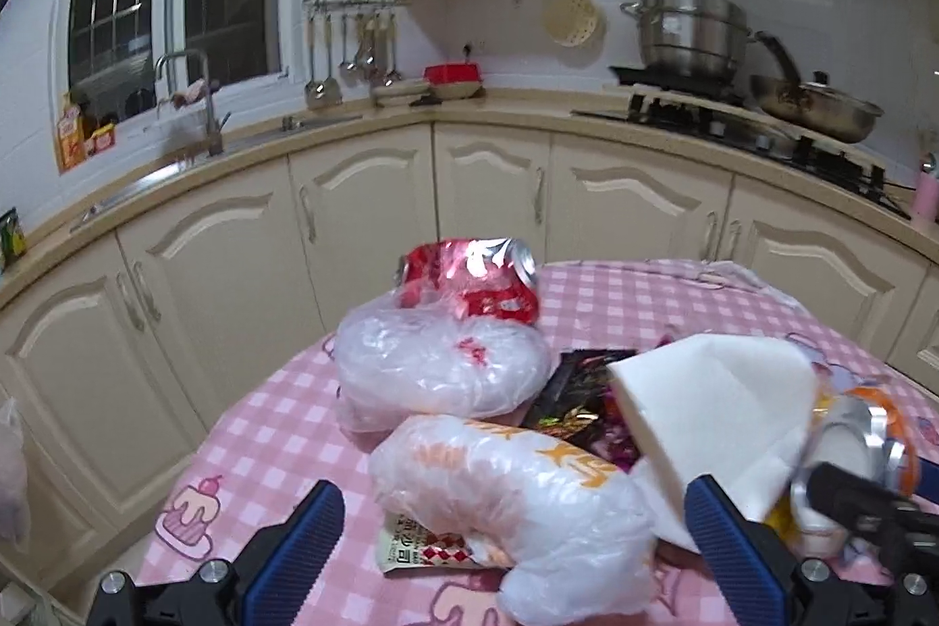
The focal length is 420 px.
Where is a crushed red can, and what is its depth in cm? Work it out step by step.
Pixel: (488, 277)
Opposite edges: (400, 268), (537, 283)
Size in pixels = √((537 - 400)² + (283 - 268)²) = 138 px
Physical size ≈ 9.1 cm
Depth = focal length · physical size / size in pixels = 420 · 9.1 / 138 = 27.7 cm
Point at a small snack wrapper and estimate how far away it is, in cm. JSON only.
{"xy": [406, 545], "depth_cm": 15.8}
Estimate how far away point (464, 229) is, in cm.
114.3
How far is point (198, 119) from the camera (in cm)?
86.3
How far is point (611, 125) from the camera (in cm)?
71.6
